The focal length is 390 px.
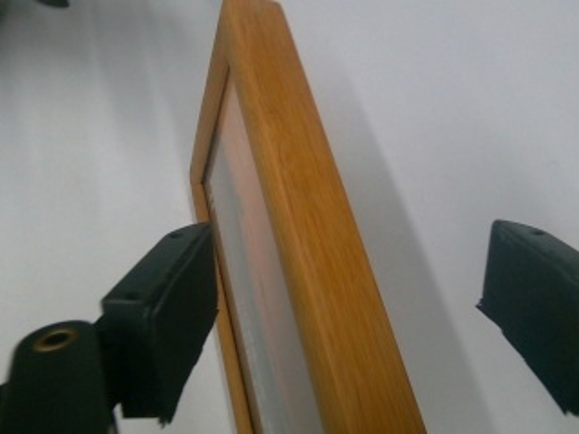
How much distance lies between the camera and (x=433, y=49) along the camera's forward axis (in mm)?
254

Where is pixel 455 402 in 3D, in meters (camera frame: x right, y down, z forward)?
(0.080, 0.090, 0.184)

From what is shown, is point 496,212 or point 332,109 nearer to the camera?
point 496,212

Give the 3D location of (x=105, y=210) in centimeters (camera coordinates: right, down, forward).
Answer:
(-10.9, -0.4, 24.1)

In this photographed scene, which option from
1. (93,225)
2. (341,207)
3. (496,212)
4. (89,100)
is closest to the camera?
(341,207)

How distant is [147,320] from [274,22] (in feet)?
0.324

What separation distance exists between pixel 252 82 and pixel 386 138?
14.0cm

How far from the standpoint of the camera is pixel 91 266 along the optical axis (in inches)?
9.04

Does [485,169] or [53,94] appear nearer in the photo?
[485,169]

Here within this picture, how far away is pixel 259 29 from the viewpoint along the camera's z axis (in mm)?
117

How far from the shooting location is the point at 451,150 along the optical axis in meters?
0.228

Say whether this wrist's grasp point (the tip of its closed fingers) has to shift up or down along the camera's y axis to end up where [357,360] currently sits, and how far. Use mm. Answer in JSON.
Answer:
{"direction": "down", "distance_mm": 24}

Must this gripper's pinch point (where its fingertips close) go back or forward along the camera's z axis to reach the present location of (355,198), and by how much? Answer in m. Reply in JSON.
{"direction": "forward", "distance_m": 0.114}

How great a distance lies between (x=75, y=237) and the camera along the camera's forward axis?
0.779 ft

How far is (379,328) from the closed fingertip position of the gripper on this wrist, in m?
0.031

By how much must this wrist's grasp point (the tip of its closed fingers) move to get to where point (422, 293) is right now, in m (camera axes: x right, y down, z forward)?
(0.054, 0.034, 0.091)

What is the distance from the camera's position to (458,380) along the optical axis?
0.187 meters

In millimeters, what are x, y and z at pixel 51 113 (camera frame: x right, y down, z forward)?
(-157, -69, 271)

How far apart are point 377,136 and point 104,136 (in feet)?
0.570

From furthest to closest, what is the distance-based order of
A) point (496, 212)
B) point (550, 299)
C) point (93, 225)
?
point (93, 225) → point (496, 212) → point (550, 299)

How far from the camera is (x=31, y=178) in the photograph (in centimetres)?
25.6

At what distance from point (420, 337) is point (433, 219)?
0.064 meters

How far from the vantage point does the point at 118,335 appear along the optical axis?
0.067 m

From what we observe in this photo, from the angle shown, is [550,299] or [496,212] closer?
[550,299]

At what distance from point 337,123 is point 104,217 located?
151mm

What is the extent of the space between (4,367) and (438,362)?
0.226m

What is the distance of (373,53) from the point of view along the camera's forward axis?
0.259 m
